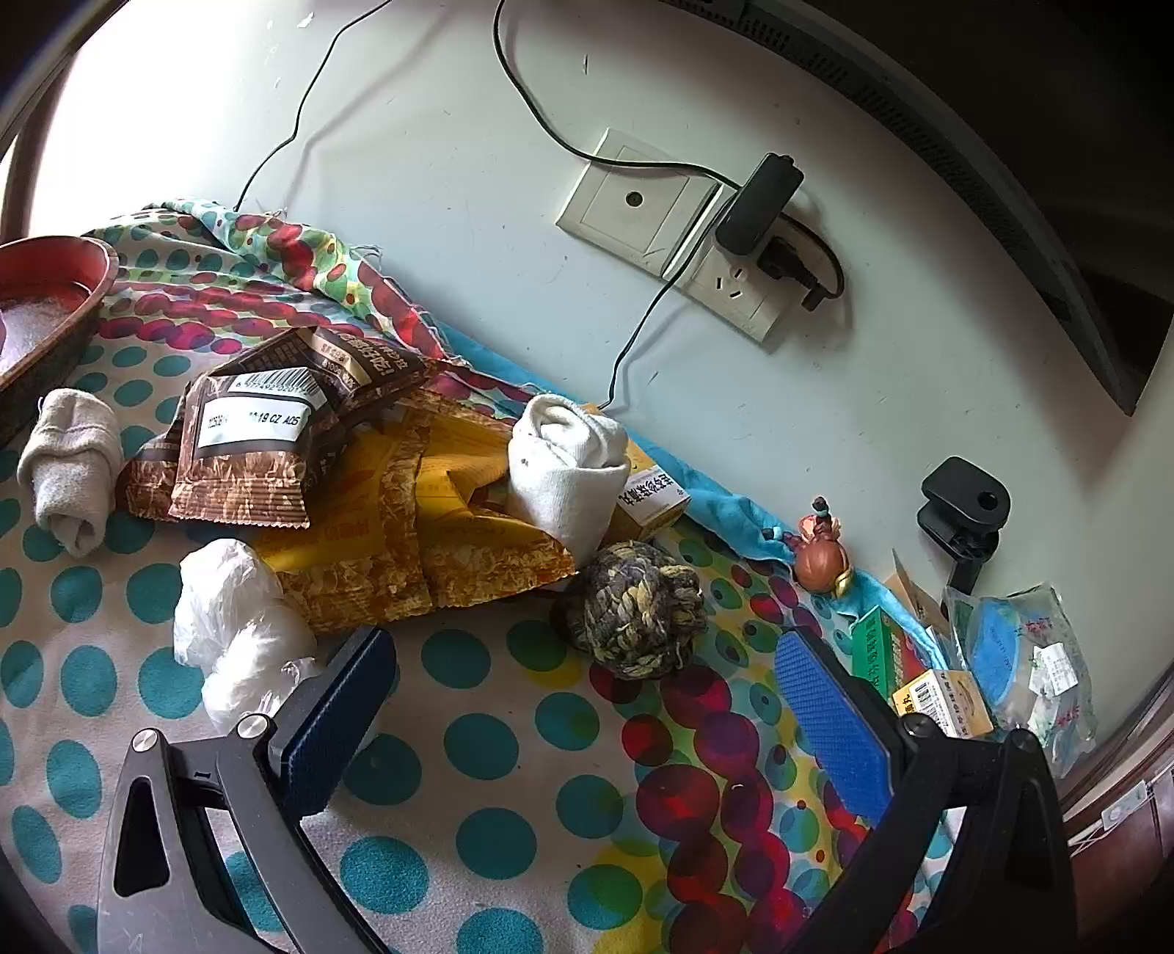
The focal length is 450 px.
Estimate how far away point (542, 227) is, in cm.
28.7
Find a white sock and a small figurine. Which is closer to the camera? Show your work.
White sock: pixel (566, 470), depth ≈ 16.1 cm
Small figurine: pixel (820, 555), depth ≈ 29.7 cm
Depths: 16.1 < 29.7
Closer to the camera: white sock
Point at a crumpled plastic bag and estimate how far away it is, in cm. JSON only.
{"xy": [235, 624], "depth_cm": 8.5}
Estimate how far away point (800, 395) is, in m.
0.31
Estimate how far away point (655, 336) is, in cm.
31.5
